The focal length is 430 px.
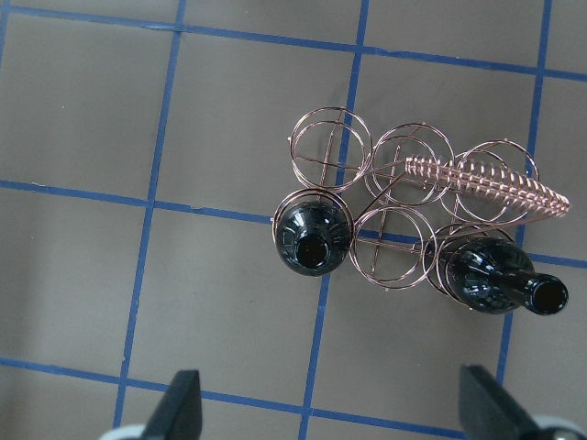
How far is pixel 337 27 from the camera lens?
0.562 m

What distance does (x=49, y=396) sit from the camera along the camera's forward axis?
56.9 cm

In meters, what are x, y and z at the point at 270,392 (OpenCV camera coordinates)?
(-0.033, 0.226, 0.557)

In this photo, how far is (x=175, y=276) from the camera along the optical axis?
565mm

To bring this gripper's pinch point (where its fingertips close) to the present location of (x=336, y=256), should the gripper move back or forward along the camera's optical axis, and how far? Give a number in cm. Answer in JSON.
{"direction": "forward", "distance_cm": 22.0}

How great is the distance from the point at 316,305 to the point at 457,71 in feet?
1.171

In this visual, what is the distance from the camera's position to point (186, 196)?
566 millimetres

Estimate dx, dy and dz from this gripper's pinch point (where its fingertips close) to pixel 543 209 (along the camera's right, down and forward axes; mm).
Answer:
(127, -64, 78)

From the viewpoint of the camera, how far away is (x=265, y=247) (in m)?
0.561

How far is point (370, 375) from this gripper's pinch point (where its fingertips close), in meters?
0.427

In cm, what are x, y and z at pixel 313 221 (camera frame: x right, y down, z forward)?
(1.6, 0.1, 38.2)

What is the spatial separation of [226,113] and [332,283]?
10.45 inches

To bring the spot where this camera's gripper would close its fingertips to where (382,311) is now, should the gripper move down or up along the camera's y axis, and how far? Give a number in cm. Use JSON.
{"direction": "down", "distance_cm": 6.1}

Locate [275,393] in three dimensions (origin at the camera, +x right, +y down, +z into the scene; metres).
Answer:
(-0.026, 0.227, 0.557)

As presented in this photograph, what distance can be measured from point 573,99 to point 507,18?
135 millimetres

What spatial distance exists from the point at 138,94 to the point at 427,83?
1.255 ft

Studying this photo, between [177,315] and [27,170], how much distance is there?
28.4 cm

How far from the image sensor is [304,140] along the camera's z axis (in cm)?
56.2

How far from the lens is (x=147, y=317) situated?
0.566 meters

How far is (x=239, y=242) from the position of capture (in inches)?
22.15

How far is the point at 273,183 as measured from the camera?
1.845 ft

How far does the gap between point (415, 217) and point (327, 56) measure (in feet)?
0.790
